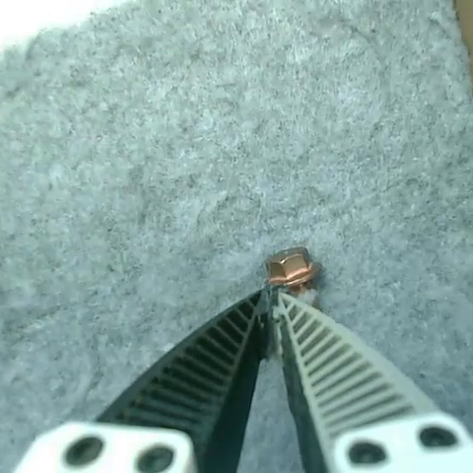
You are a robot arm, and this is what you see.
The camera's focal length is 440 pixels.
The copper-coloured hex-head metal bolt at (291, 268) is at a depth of 144 millimetres.
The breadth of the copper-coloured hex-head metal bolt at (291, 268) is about 17 millimetres.
